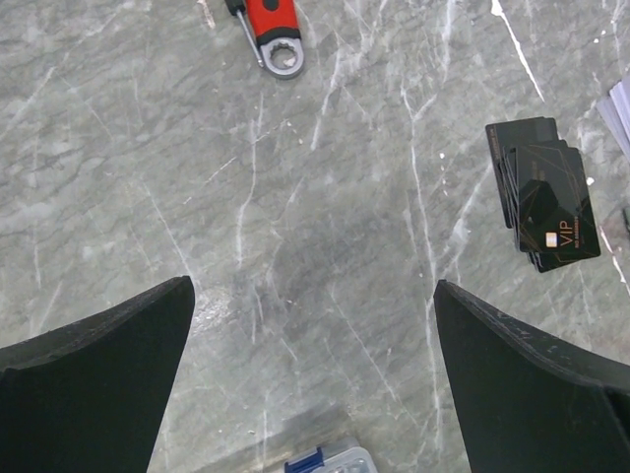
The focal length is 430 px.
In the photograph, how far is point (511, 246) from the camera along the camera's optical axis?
33.1cm

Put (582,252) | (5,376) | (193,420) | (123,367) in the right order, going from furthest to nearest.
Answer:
(582,252)
(193,420)
(123,367)
(5,376)

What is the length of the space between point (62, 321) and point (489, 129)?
0.35m

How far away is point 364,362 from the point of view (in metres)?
0.32

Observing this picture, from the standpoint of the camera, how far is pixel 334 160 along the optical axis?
32.6 cm

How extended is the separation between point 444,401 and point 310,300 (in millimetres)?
128

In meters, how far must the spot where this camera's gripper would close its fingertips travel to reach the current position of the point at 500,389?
0.07

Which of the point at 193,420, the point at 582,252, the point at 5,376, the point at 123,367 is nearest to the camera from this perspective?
the point at 5,376

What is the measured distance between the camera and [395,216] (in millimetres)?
326

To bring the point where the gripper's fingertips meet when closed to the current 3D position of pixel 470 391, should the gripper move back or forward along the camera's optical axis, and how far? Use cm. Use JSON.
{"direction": "back", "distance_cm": 3.8}

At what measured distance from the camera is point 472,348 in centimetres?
11.0

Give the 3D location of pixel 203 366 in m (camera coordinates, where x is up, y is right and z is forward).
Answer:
(-0.093, -0.080, 0.307)

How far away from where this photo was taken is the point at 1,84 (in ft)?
1.02

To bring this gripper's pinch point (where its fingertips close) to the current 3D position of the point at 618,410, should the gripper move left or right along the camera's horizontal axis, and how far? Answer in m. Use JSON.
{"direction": "right", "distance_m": 0.041}

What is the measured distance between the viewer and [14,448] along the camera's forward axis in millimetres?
68

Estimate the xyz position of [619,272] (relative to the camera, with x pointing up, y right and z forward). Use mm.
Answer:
(-29, 250, 337)

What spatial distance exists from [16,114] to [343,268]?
0.858 feet

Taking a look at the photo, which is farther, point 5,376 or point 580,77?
point 580,77

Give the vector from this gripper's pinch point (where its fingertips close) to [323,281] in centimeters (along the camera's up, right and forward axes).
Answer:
(-1.5, 0.7, 16.9)

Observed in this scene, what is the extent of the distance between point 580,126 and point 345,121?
0.651ft

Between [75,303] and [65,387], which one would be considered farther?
[75,303]

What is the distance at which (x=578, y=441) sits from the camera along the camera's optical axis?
0.06 meters

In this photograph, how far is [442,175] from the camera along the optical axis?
33.2 cm

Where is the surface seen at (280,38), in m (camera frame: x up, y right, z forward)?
(0.147, -0.026, 0.318)

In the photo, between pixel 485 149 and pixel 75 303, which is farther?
pixel 485 149

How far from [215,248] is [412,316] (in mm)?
157

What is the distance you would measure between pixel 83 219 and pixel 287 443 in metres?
0.22
